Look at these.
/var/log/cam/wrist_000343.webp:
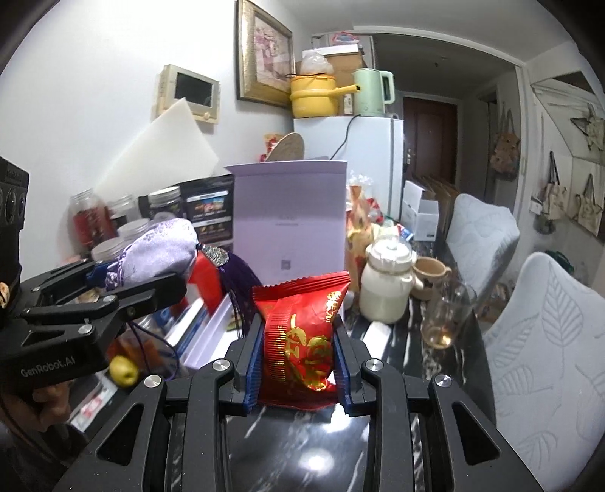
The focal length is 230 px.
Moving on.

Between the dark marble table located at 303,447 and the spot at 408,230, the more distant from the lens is the spot at 408,230.
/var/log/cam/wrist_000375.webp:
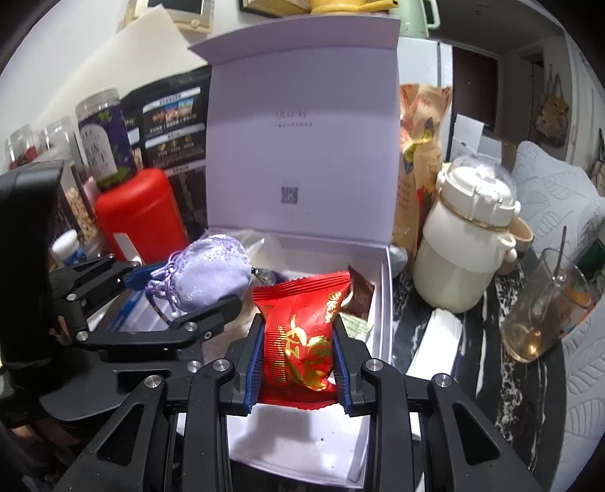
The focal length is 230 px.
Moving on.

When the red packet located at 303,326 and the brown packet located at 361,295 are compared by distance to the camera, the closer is the red packet.
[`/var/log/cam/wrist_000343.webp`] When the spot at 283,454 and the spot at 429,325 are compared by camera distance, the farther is the spot at 429,325.
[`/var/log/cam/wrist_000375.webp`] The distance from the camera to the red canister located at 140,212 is 7.7 inches.
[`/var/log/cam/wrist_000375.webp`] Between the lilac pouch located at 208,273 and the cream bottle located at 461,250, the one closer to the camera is the lilac pouch.
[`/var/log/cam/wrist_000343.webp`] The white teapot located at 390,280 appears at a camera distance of 14.6 inches.
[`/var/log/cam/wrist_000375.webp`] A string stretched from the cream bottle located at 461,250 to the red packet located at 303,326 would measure 6.5 inches.
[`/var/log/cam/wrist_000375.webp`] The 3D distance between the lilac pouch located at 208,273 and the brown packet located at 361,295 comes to 6.1 inches.
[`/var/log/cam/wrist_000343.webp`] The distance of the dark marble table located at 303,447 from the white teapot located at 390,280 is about 11.4 inches.
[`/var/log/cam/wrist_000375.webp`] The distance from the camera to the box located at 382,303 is 8.1 inches.
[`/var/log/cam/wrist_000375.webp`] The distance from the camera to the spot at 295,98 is 8.0 inches.
